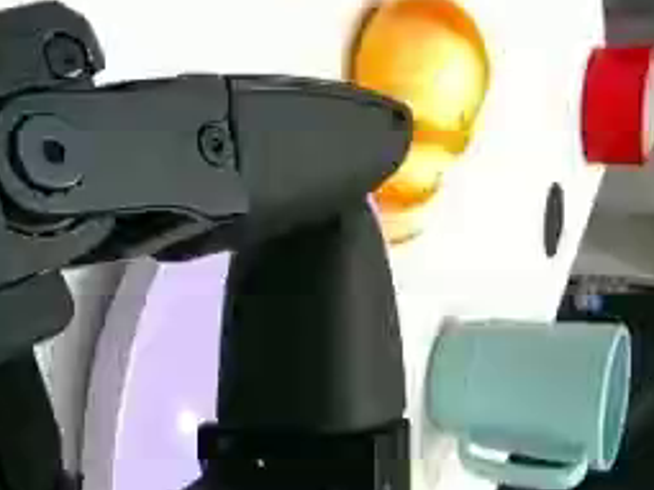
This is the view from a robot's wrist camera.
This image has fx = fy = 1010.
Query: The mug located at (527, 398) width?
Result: 114 millimetres
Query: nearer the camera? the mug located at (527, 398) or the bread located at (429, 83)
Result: the bread
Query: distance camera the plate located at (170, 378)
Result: 323 millimetres
